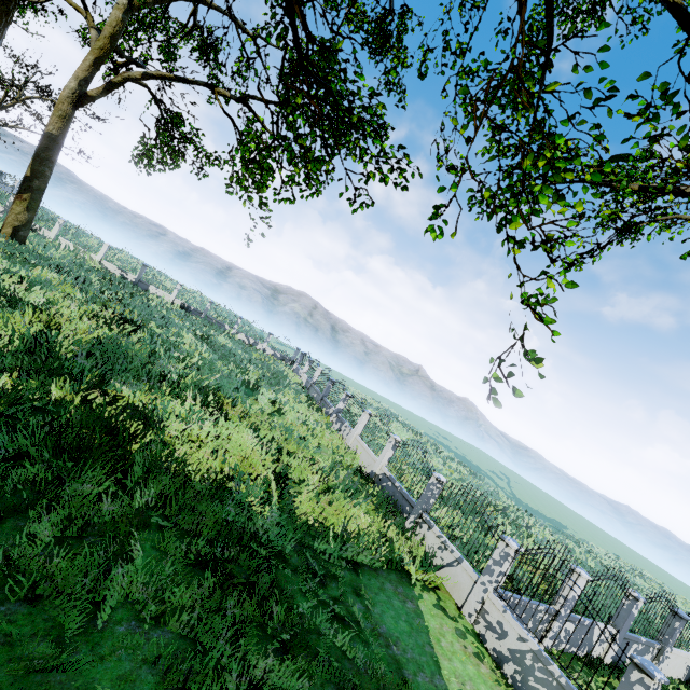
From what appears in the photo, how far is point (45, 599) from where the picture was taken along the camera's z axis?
4.14 meters

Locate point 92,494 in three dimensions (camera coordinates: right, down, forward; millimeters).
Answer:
(-4217, 2490, 5754)

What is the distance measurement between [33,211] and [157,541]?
23656mm

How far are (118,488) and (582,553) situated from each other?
1138 inches

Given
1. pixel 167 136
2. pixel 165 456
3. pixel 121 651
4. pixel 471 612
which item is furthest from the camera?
pixel 167 136

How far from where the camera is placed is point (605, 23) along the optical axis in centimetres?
560

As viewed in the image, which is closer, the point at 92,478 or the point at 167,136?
the point at 92,478

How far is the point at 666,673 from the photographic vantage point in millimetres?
12727

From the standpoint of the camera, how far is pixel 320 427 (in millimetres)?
19297

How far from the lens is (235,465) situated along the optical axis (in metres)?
8.88

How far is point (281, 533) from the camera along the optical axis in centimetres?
798

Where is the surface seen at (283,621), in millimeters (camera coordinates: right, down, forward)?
(-1009, 4503, 5617)

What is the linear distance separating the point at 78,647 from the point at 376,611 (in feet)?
17.7

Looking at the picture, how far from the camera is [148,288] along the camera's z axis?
3006 cm

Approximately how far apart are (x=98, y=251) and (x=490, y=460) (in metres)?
72.7

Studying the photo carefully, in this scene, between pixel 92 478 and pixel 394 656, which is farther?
pixel 394 656

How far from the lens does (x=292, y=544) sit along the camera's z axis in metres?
7.46

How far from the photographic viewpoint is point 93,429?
779 cm

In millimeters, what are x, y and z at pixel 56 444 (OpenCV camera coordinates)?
(-5502, 1903, 6582)

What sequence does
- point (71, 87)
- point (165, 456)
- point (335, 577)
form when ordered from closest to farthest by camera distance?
point (335, 577), point (165, 456), point (71, 87)

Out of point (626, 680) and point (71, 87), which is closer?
point (626, 680)

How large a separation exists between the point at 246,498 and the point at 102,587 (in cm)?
401

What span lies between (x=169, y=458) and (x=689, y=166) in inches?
657
